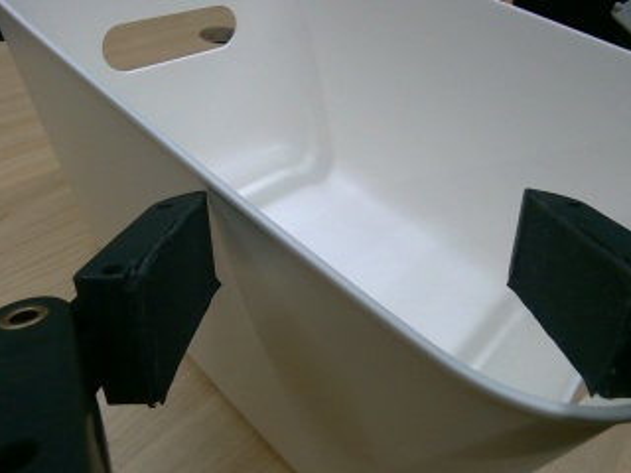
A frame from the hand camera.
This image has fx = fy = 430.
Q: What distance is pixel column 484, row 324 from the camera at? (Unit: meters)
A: 0.238 m
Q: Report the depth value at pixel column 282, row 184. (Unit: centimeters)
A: 30.4 cm
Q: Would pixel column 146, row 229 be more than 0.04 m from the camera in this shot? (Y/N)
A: Y
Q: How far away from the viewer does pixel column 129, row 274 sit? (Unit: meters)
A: 0.071 m
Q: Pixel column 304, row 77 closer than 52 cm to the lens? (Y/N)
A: Y
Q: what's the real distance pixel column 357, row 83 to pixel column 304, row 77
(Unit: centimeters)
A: 3.9 cm
